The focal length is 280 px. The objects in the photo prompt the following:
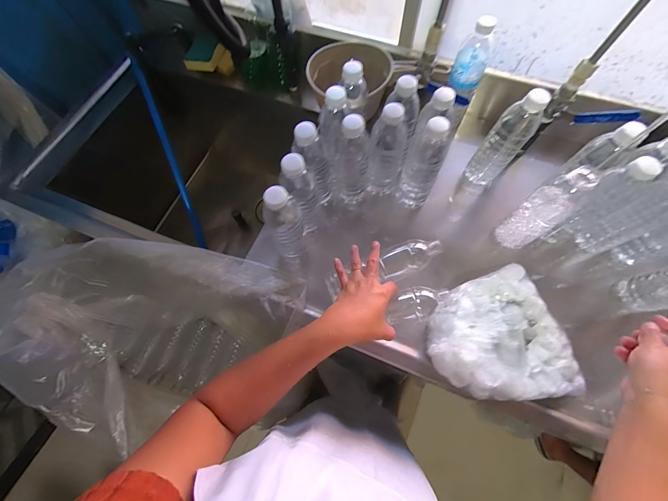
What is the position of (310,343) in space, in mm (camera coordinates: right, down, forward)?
(-30, 119, 364)

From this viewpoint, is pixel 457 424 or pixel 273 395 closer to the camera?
pixel 273 395

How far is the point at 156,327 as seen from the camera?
83.1 centimetres

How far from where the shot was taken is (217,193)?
122.1cm

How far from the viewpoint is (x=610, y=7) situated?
0.507 metres

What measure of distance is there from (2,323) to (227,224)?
803mm

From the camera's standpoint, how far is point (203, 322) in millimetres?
907

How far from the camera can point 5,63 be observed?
2.131ft

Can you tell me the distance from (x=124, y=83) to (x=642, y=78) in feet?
4.149

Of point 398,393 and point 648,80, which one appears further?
point 398,393

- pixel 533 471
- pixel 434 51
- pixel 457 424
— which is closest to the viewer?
pixel 434 51

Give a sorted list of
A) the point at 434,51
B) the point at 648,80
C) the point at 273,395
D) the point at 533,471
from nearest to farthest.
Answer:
the point at 273,395
the point at 434,51
the point at 648,80
the point at 533,471

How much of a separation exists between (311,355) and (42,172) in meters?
0.933

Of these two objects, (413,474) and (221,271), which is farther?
(221,271)

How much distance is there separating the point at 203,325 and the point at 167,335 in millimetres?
103

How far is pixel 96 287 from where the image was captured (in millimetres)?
667

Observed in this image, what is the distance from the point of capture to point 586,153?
44.6 cm

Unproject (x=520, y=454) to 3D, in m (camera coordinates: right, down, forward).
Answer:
(0.806, 0.883, 1.230)

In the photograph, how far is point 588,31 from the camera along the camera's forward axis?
54.6 centimetres

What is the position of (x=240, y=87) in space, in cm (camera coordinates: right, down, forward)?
(-25.9, -45.3, 78.9)

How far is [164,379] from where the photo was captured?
843mm

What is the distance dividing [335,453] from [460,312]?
0.278 m

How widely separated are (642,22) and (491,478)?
1.595m
